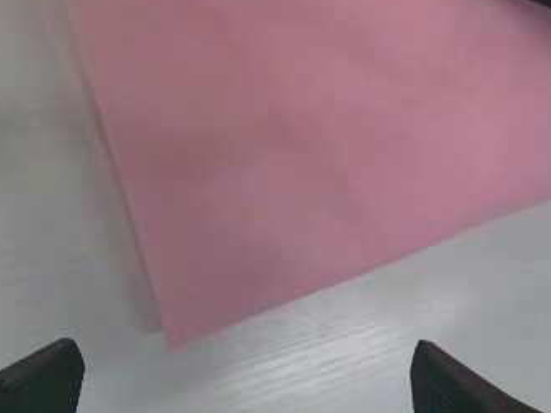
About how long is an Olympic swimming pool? An Olympic swimming pool is about 50 metres long.
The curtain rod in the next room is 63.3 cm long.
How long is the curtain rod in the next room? The curtain rod is 63.3 cm long.
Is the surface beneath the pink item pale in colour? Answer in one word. Yes
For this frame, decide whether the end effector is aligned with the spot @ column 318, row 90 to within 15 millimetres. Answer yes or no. No
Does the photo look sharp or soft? It looks soft and slightly blurry, with little fine detail.
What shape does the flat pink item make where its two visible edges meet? Its edges meet in a corner that is close to a right angle.
